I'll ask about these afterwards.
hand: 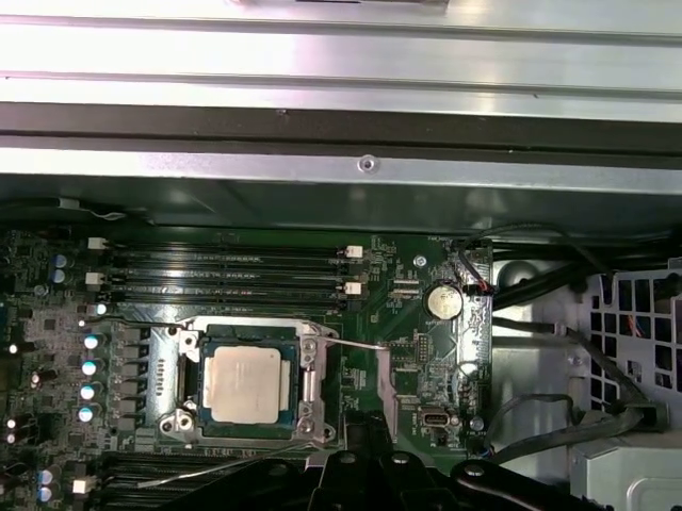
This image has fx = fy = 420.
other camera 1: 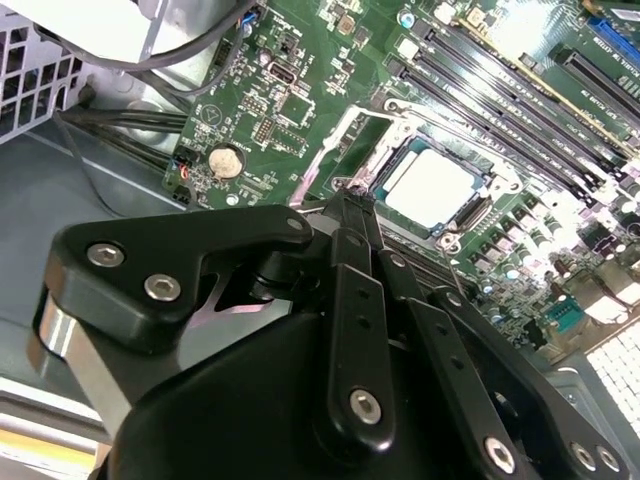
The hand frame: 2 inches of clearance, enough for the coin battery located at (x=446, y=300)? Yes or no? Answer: yes
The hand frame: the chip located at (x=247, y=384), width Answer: 1.7 inches
